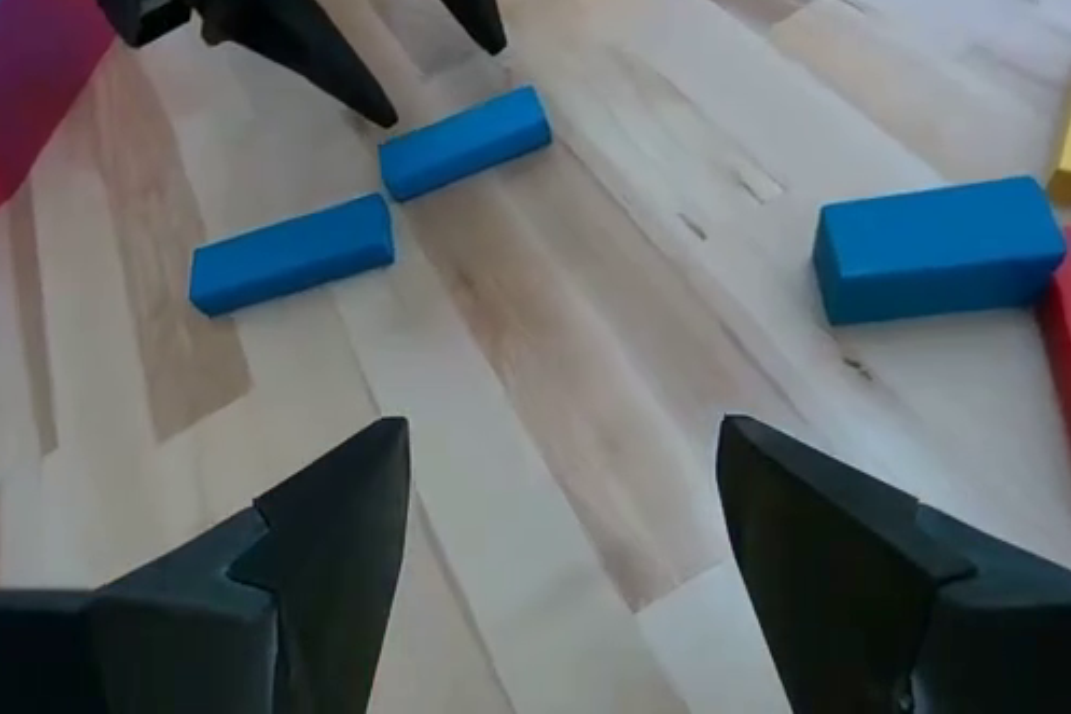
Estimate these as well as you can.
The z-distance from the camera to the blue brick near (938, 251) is 20 centimeters.
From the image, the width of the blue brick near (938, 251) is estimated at 4 centimeters.
